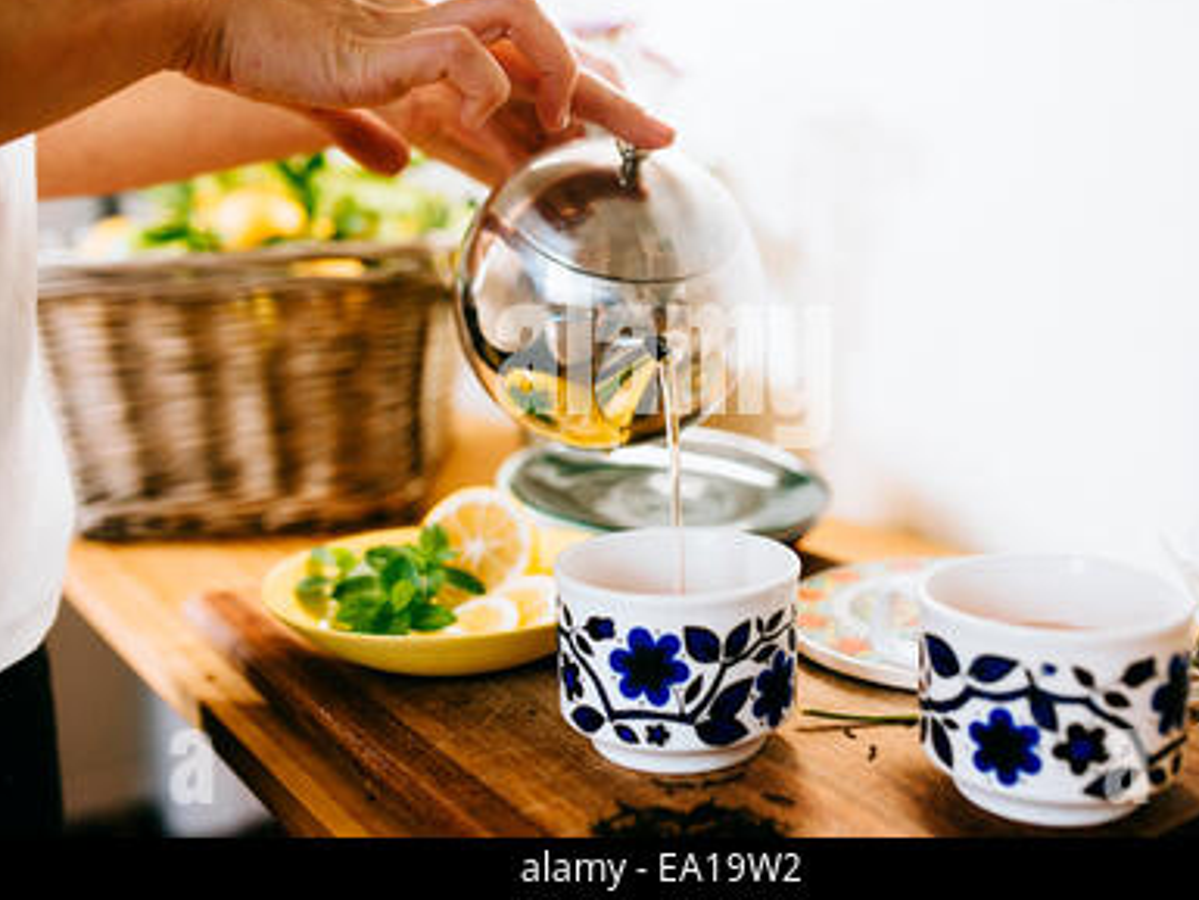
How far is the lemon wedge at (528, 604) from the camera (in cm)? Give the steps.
Edges: (492, 594), (556, 594)
Real size: about 4.0 cm
Size in the image = 556 - 492 = 64 px
Focal length: about 1210 px
Distance from the camera = focal length * real size / size in the image = 1210 * 4.0 / 64 = 75.6 cm
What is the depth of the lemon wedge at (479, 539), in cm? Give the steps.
Edges: (452, 493), (521, 576)
Real size: about 7.5 cm
Size in the image = sqrt((521 - 452)^2 + (576 - 493)^2) = 108 px
Distance from the camera = focal length * real size / size in the image = 1210 * 7.5 / 108 = 84.0 cm
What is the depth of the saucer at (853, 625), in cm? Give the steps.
Edges: (899, 559), (899, 691)
Real size: about 8.3 cm
Size in the image = 691 - 559 = 132 px
Distance from the camera = focal length * real size / size in the image = 1210 * 8.3 / 132 = 76.1 cm
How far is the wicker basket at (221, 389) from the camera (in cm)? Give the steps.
Edges: (47, 363), (457, 363)
Real size: about 34.5 cm
Size in the image = 457 - 47 = 410 px
Distance from the camera = focal length * real size / size in the image = 1210 * 34.5 / 410 = 101.8 cm
